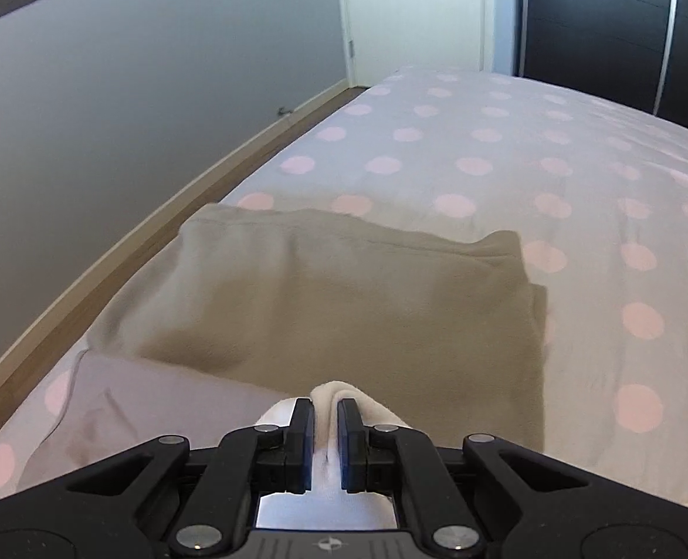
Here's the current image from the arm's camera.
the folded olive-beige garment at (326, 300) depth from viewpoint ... 48 cm
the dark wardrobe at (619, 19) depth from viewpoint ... 154 cm
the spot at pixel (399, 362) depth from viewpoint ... 43 cm
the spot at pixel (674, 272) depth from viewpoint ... 59 cm
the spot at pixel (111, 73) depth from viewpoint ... 123 cm
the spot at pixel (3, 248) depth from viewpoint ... 108 cm
